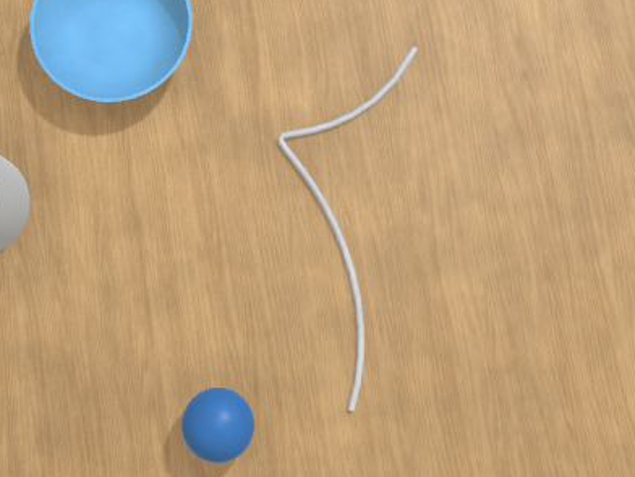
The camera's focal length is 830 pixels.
Q1. Depth to the bowl @ (x=110, y=23), please.
A1. 701 millimetres

Q2. Range to point (x=213, y=466)?
A2. 672 millimetres

Q3. Could you work out the distance between the bowl @ (x=110, y=23) and point (x=441, y=442)?
A3. 444 millimetres

Q4. I'd like to know the distance between point (x=596, y=133) and point (x=213, y=466).
A4. 421 millimetres

Q5. Estimate how far from the lens point (x=512, y=240) is.
A5. 710 millimetres

Q6. checking depth order, point (x=596, y=133) or point (x=230, y=429) nearer the camera?
A6. Point (x=230, y=429)

Q7. is point (x=138, y=47) further away than 400 millimetres from cam
A7. Yep

